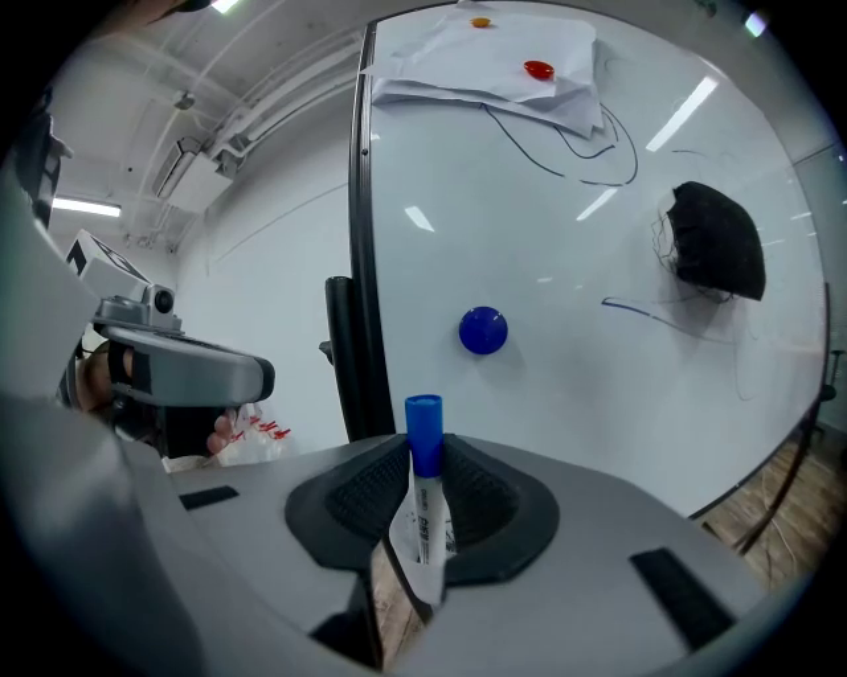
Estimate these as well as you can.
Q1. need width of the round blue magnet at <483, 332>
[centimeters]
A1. Best guess: 3.0 cm.

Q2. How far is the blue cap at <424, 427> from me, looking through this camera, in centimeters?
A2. 9.8 cm from the camera.

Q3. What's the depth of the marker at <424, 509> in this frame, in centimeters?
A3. Its depth is about 9.3 cm.

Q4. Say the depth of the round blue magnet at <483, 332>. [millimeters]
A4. Approximately 117 mm.

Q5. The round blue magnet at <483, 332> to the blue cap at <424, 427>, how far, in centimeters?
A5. Roughly 6.4 cm in a straight line.

